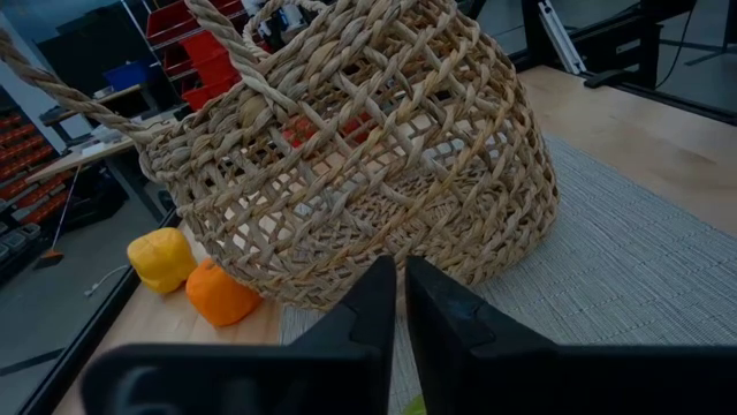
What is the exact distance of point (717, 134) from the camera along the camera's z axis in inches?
14.68

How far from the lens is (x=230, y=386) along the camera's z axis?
0.114 ft

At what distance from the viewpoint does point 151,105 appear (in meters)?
3.507

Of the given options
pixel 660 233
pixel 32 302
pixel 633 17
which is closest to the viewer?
pixel 660 233

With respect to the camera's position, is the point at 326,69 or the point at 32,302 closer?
the point at 326,69

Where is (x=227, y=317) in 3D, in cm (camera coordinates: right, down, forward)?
(-14.3, 10.5, 36.8)

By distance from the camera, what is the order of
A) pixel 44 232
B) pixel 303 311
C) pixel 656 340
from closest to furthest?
pixel 656 340, pixel 303 311, pixel 44 232

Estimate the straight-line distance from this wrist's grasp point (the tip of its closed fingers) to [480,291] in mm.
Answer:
212

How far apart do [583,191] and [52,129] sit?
182.92 inches

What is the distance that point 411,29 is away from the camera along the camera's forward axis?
0.668 feet

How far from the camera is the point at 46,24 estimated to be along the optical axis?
3443 mm

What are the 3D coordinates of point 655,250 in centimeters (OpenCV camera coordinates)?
(21.5, 2.9, 27.8)

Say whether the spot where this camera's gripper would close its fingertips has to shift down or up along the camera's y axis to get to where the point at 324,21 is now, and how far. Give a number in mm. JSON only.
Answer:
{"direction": "up", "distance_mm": 117}

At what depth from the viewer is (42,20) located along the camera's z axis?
11.262 ft

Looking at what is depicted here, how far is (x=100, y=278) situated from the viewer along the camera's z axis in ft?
8.424

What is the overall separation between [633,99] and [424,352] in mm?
554

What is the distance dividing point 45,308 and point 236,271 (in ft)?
10.145

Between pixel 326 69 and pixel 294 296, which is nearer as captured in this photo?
pixel 326 69

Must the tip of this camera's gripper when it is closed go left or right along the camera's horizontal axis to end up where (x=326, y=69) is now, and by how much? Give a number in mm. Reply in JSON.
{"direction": "left", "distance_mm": 32}

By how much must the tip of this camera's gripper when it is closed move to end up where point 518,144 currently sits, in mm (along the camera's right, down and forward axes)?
(80, -60, 118)

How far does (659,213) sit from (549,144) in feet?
0.584

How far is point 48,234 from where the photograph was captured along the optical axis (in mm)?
3450

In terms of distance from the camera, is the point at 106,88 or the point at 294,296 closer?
the point at 294,296

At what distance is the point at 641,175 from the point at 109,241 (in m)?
3.707

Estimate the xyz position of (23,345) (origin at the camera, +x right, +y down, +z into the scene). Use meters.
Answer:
(-2.034, 0.781, 2.160)

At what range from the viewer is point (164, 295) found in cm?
47.1

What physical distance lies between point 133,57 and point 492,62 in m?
4.363
